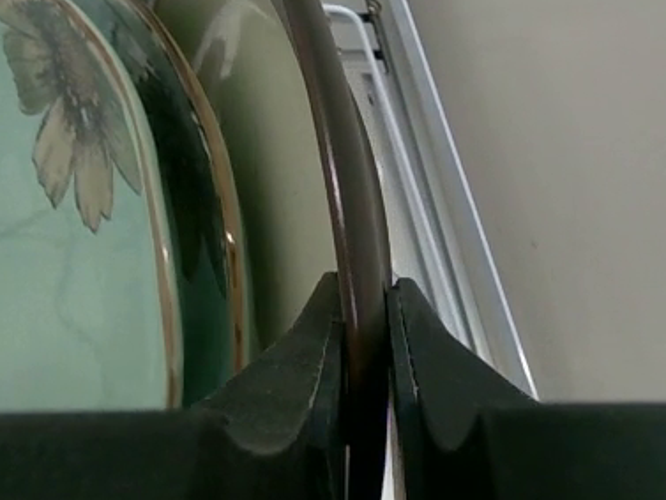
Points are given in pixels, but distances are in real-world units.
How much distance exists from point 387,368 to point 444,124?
361mm

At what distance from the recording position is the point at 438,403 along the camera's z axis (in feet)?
0.27

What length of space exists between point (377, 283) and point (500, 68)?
32.8 cm

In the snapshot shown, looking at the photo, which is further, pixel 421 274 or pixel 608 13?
pixel 421 274

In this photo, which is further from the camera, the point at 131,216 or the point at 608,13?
the point at 608,13

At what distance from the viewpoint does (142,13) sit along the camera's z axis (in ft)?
0.64

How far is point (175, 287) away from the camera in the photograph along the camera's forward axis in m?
0.17

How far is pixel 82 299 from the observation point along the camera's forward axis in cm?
21.0

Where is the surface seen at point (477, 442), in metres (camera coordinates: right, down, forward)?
(0.008, 0.011, 0.040)

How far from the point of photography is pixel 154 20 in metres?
0.19

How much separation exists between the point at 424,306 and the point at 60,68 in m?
0.15

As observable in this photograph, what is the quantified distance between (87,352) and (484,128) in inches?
11.70

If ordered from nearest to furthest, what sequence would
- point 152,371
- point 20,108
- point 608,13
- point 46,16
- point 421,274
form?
point 152,371 → point 46,16 → point 20,108 → point 608,13 → point 421,274

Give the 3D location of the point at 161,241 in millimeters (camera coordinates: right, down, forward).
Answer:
(-41, -2, 171)

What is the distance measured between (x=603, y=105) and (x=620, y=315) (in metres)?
0.11

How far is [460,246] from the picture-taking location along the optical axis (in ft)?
1.41

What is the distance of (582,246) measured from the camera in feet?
1.22

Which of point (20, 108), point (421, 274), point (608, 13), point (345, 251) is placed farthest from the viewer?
point (421, 274)

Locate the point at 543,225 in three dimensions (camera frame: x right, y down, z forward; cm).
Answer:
(12.2, -1.4, 39.6)

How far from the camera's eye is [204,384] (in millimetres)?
171

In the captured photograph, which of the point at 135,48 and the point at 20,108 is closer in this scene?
the point at 135,48

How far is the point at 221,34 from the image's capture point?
0.636ft

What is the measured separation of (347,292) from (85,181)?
12.6cm
